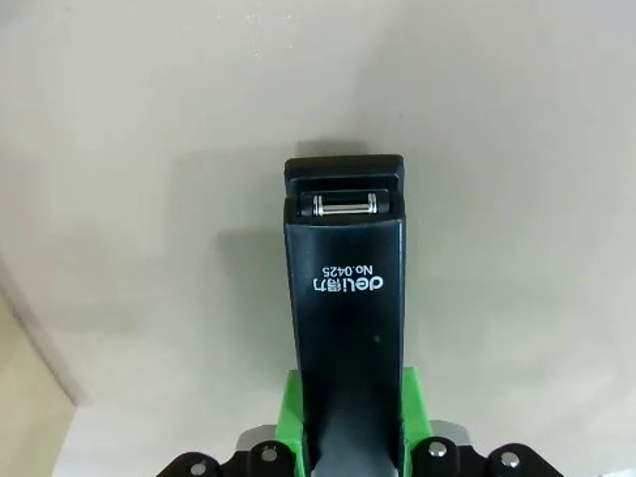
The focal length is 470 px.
- Compute the depth of the surface at <42, 201> in camera coordinates. Give it in inches.
- 6.0 in
- Quick one: the surface at <597, 85> or the surface at <37, 183>, which is farther out from the camera?
- The surface at <37, 183>
- The black stapler at pixel <348, 333> is how far from the camera, in inches?
- 4.5 in
- What depth does the camera see the surface at <464, 173> at, in inches?
- 5.5 in
- What is the direct line distance between the black stapler at pixel <348, 333> and the surface at <464, 173>, in inches?
- 2.5 in
